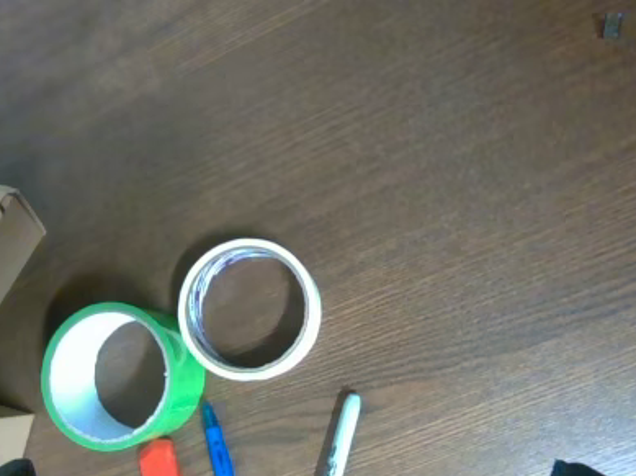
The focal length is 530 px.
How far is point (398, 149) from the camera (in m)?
0.358
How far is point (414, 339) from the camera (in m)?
0.340
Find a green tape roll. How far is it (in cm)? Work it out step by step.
Location: (80, 416)
Opposite edges: (95, 304), (143, 440)
Size in the image = sqrt((143 - 95)**2 + (440 - 304)**2) = 144 px
Physical size ~ 8.8 cm
Depth = focal length * physical size / size in the image = 530 * 8.8 / 144 = 32.4 cm
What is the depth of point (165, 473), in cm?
34.9
